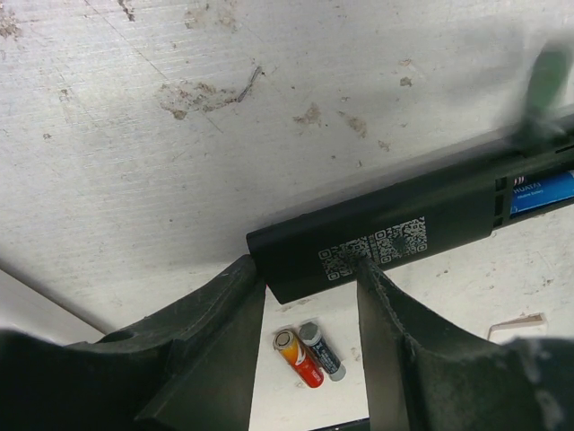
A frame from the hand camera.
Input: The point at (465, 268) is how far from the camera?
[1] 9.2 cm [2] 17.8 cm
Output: 2
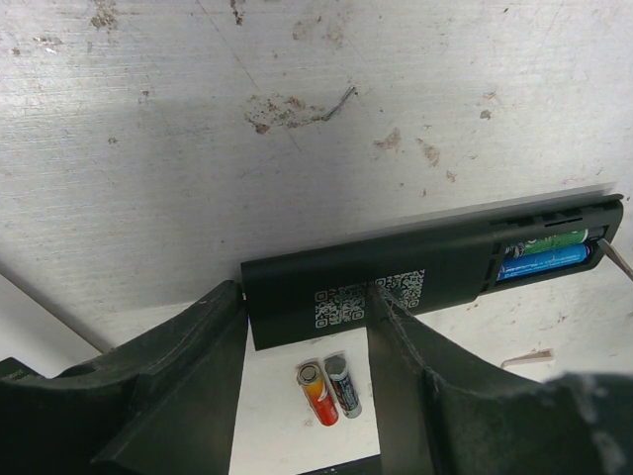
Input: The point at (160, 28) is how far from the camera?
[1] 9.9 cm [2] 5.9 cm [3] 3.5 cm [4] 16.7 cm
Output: 1
